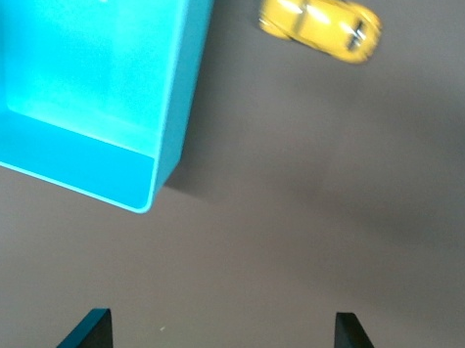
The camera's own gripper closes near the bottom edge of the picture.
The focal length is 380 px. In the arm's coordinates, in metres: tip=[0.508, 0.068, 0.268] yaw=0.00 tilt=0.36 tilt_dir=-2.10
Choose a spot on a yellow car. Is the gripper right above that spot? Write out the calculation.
Yellow car: pixel (339, 28)
Spot straight below the gripper: (284, 150)
Error right in the picture ≈ 0.049 m
Error up in the picture ≈ 0.121 m
Picture right, in the arm's axes = (cos(yaw), sin(yaw)) = (cos(0.00), sin(0.00)) = (1.000, 0.000)
Picture up, in the arm's axes = (-sin(yaw), cos(yaw)) = (0.000, 1.000)
Move = error right * picture right + error up * picture up = 0.049 * (1.000, 0.000) + 0.121 * (0.000, 1.000) = (0.049, 0.121) m
Goal = tip + move = (0.508, 0.068) + (0.049, 0.121) = (0.557, 0.189) m
Length of the move = sqrt(0.049^2 + 0.121^2) = 0.131 m
Lined up (within 0.02 m)? 0.131 >= 0.02, so no
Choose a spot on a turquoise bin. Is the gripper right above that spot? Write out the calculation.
Turquoise bin: pixel (67, 51)
Spot straight below the gripper: (284, 150)
Error right in the picture ≈ -0.237 m
Error up in the picture ≈ 0.106 m
Picture right, in the arm's axes = (cos(yaw), sin(yaw)) = (cos(0.00), sin(0.00)) = (1.000, 0.000)
Picture up, in the arm's axes = (-sin(yaw), cos(yaw)) = (0.000, 1.000)
Move = error right * picture right + error up * picture up = -0.237 * (1.000, 0.000) + 0.106 * (0.000, 1.000) = (-0.237, 0.106) m
Goal = tip + move = (0.508, 0.068) + (-0.237, 0.106) = (0.271, 0.174) m
Length of the move = sqrt((-0.237)^2 + 0.106^2) = 0.260 m
Lined up (within 0.02 m)? 0.260 >= 0.02, so no
